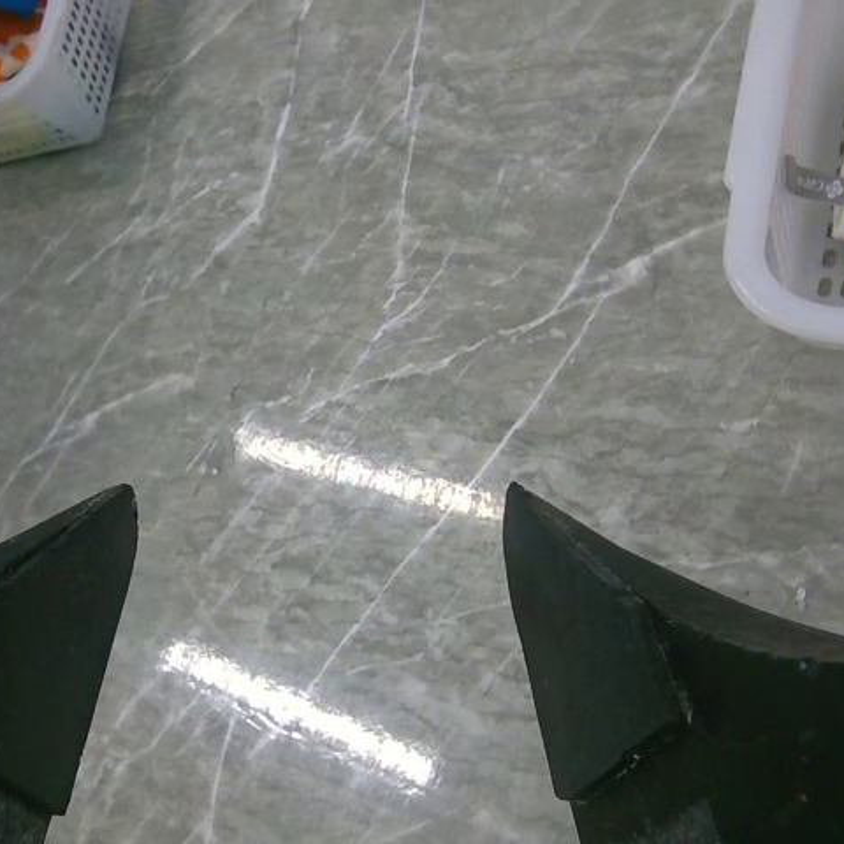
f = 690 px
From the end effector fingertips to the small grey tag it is 303 mm.
